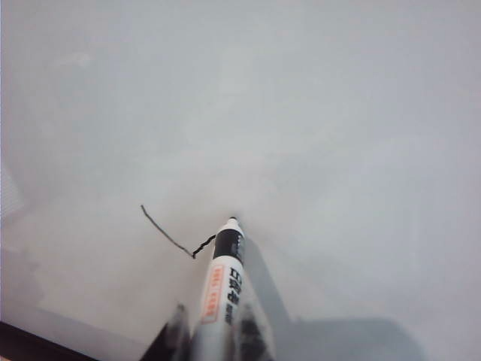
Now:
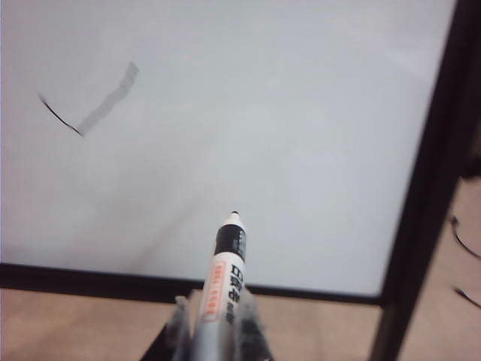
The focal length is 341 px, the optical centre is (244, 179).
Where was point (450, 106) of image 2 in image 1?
out of view
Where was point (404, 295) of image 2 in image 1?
out of view
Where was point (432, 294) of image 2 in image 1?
out of view
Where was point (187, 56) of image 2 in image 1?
[373, 168]
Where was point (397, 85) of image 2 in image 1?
out of view
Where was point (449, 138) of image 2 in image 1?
out of view
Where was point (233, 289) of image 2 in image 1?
moved
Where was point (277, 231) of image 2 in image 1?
out of view
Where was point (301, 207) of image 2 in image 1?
out of view
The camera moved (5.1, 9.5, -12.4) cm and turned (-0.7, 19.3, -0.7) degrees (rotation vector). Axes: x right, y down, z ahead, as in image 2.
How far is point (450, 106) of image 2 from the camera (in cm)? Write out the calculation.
Match in image 1: out of view, so can't triangulate
Depth ≈ 26.2 cm
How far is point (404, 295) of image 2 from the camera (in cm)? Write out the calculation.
Match in image 1: out of view, so can't triangulate
Depth ≈ 36.2 cm
